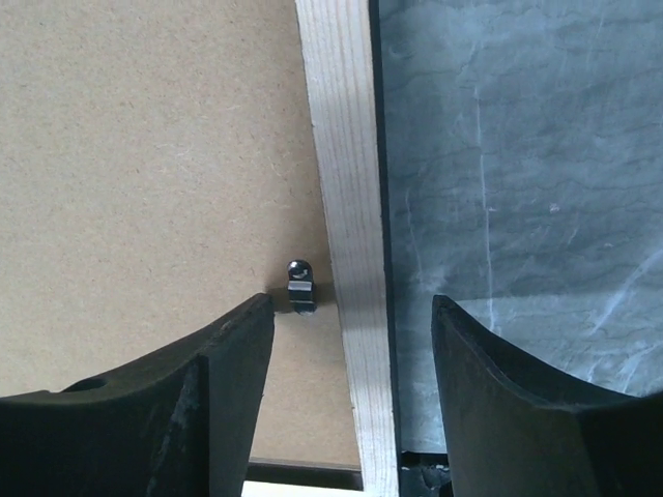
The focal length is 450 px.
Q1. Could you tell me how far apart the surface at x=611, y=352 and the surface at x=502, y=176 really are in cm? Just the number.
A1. 8.4

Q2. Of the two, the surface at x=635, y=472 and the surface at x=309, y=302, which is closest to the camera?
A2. surface at x=635, y=472

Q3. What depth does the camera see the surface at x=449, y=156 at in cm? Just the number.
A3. 12.5

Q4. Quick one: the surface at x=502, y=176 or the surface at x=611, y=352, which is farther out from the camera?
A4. surface at x=611, y=352

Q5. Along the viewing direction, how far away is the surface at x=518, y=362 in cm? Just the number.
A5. 8.5

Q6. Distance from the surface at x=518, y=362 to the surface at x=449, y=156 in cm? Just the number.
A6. 6.3

